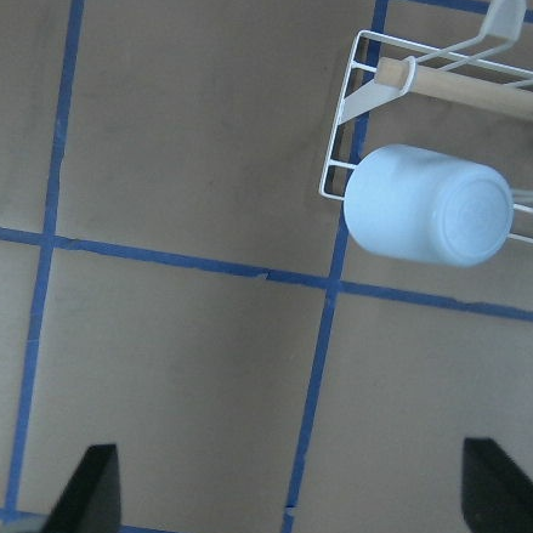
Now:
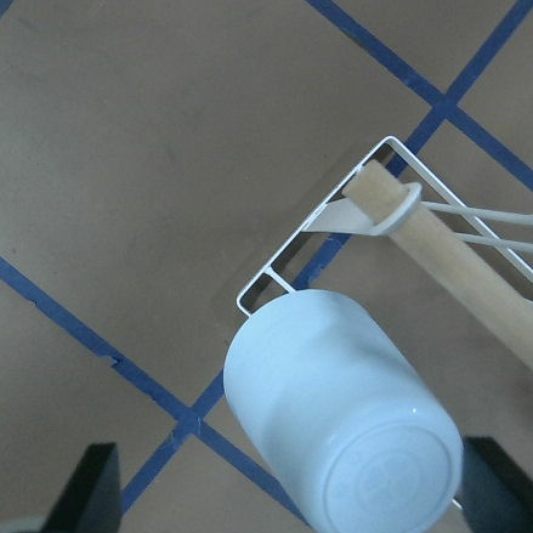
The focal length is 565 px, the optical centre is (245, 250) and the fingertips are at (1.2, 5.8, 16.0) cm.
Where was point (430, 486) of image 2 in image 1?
[498, 208]
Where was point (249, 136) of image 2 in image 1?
[270, 84]
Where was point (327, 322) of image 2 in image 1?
[394, 160]
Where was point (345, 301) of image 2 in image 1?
[395, 146]
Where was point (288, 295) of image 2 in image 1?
[356, 167]
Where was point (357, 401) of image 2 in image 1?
[436, 186]
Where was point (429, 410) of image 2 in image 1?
[477, 170]
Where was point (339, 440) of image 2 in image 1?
[438, 211]
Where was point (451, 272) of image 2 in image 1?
[452, 91]
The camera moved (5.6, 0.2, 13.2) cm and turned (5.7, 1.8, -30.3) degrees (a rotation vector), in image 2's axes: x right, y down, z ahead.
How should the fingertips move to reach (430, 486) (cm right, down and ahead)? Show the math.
Same point in image 1: (498, 208)
Lens distortion: small
With the camera's turn undone = (498, 208) rotated by (-5.7, -1.8, 30.3) degrees = (452, 390)
Disparity in y = 390 − 486 = -96 px
Pixels from centre = 390 − 250 = 140 px
Depth = (focal length × move down − pixels from centre × move ahead) ÷ disparity = (565 × 0.2 − 140 × 13.2) ÷ (-96) = (113 − 1848) ÷ (-96) = -1735 ÷ (-96) = 18.1 cm
Right of the camera = (x − centre x) × depth ÷ focal length = (430 − 245) × 18.1 ÷ 565 = 5.9 cm
Down from the camera = (y − centre y) × depth ÷ focal length = (486 − 250) × 18.1 ÷ 565 = 7.6 cm
From the fingertips = (right, down, depth) − fingertips = (5.9, 7.6, 18.1) − (1.2, 5.8, 16.0) = (4.7, 1.8, 2.1) cm
Between the fingers? no
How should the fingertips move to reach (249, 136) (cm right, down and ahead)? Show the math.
Same point in image 1: (270, 84)
Lens distortion: small
With the camera's turn undone = (270, 84) rotated by (-5.7, -1.8, 30.3) degrees = (317, 171)
Disparity in x = 317 − 249 = 68 px
Pixels from centre = 317 − 245 = 72 px
Depth = (focal length × move right − pixels from centre × move ahead) ÷ disparity = (565 × 5.6 − 72 × 13.2) ÷ 68 = (3164 − 950.4) ÷ 68 = 2213.6 ÷ 68 = 32.6 cm
Right of the camera = (x − centre x) × depth ÷ focal length = (249 − 245) × 32.6 ÷ 565 = 0.2 cm
Down from the camera = (y − centre y) × depth ÷ focal length = (136 − 250) × 32.6 ÷ 565 = -6.6 cm
From the fingertips = (right, down, depth) − fingertips = (0.2, -6.6, 32.6) − (1.2, 5.8, 16.0) = (-1.0, -12.4, 16.6) cm
Between the fingers? no
